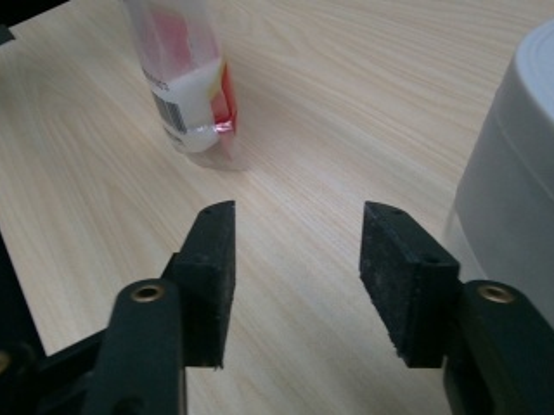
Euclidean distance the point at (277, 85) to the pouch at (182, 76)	4.4in
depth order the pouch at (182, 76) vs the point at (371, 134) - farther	The point at (371, 134)
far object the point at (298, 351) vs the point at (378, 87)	The point at (378, 87)
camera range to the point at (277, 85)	10.8in
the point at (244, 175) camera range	8.9in
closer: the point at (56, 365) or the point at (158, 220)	The point at (56, 365)
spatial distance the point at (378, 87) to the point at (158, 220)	6.6in
